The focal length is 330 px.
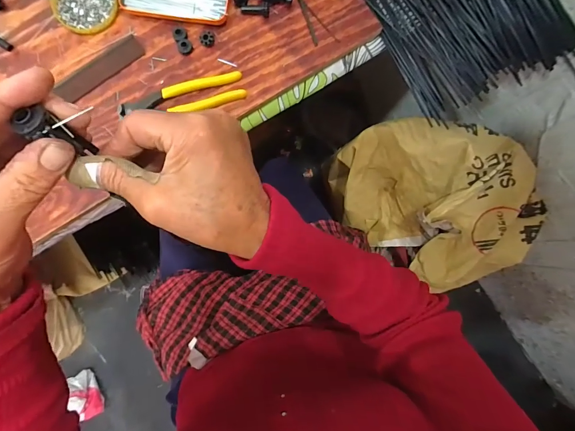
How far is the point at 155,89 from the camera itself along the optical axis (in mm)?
445

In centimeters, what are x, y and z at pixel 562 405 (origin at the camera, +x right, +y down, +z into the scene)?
(92.3, 63.4, 113.1)

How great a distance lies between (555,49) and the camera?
1.447 ft

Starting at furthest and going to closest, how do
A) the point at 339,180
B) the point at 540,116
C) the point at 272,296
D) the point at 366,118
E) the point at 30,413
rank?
the point at 366,118, the point at 339,180, the point at 540,116, the point at 272,296, the point at 30,413

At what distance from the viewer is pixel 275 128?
1281 mm

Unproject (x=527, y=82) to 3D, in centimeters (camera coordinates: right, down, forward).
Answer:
(42.1, -23.4, 57.3)

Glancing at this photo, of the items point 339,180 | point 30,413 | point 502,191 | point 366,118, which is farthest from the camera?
point 366,118

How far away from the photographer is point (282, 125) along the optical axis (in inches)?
49.99

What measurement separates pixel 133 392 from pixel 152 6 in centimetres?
123.0

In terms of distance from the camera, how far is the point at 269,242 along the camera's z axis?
0.220 m

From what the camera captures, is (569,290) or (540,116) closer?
(540,116)

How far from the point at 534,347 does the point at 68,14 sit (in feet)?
4.957

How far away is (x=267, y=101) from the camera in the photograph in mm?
456

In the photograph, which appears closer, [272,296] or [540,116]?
[272,296]

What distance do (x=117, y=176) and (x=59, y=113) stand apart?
0.147ft

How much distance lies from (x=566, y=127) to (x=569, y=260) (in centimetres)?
36.0

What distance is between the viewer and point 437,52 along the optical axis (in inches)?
18.60

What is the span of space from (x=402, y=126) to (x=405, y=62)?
0.176 m

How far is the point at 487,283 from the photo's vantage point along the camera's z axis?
1.139 m

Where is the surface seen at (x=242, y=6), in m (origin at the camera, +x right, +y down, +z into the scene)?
(-0.062, -0.289, 0.448)

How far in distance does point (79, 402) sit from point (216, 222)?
1.206 m

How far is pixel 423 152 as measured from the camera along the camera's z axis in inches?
25.15

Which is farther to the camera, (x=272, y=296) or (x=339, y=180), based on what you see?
(x=339, y=180)
